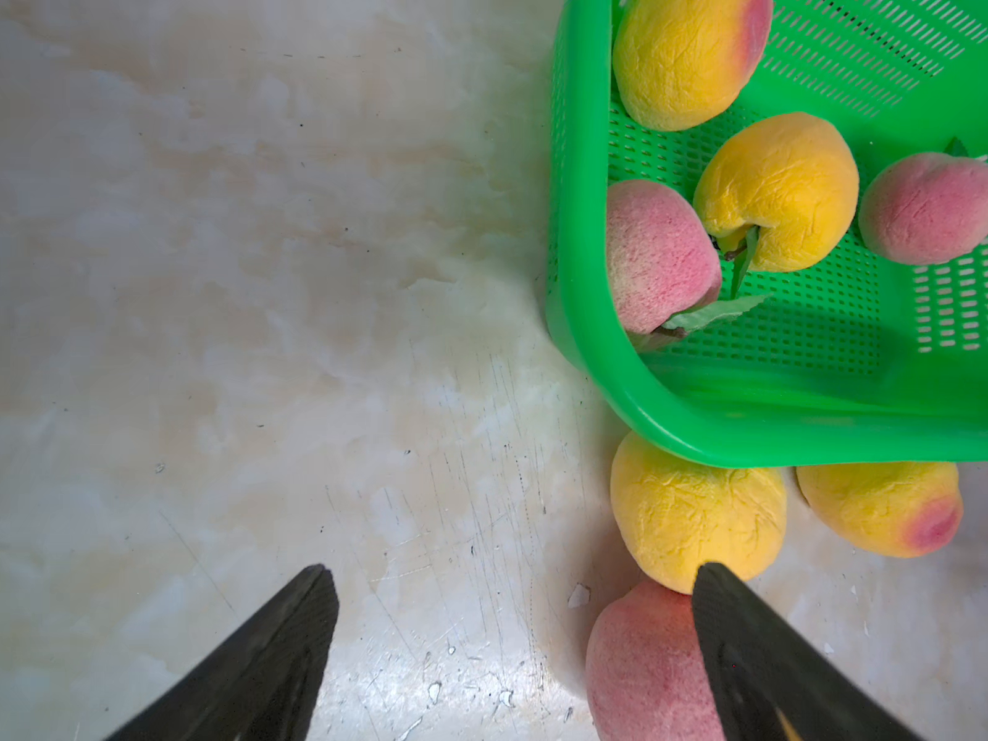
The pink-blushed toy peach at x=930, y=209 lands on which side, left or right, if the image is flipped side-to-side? left
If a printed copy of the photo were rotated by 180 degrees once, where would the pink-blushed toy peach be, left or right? left
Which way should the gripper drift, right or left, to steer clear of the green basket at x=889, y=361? left
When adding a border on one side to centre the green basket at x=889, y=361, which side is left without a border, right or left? left
